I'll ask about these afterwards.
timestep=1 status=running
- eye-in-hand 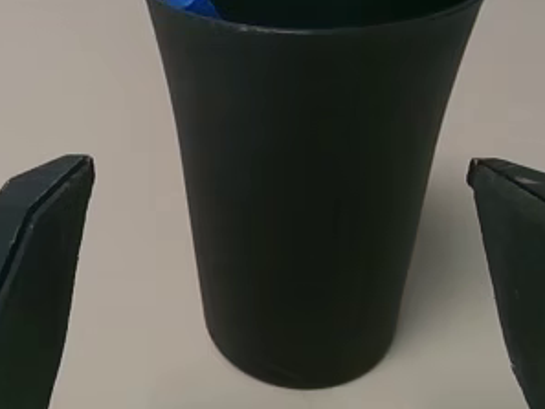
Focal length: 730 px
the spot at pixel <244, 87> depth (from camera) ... 0.147 metres
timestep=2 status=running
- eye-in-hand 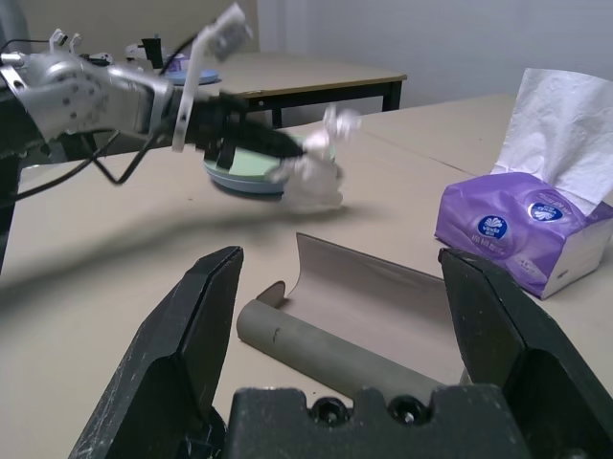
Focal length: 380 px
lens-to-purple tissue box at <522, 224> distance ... 0.314 metres
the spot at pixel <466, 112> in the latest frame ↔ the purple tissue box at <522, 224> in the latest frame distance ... 0.701 metres
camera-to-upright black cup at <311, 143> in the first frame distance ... 0.156 metres
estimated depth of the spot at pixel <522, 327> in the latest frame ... 0.083 metres
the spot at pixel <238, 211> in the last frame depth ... 0.450 metres
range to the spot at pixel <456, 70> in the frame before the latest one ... 0.173 metres
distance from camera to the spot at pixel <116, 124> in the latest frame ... 0.323 metres
